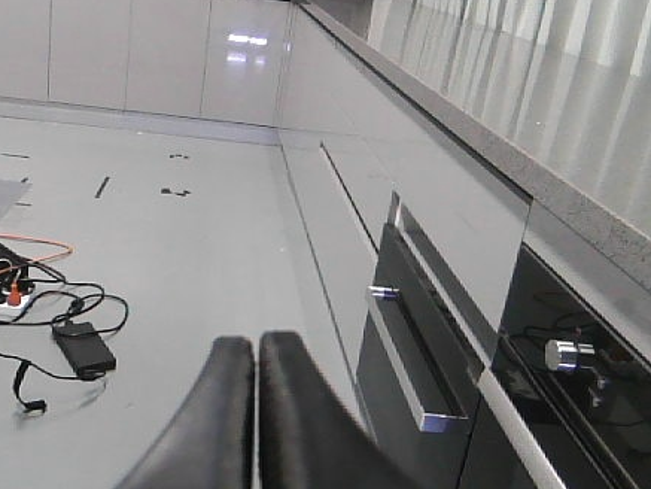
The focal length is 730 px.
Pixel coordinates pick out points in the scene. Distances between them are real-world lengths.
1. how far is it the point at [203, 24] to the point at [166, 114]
Around 1.6 ft.
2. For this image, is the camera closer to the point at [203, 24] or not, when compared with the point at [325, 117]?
No
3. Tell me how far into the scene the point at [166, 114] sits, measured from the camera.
12.3 ft, roughly.
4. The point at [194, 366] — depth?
It's about 6.1 ft away.
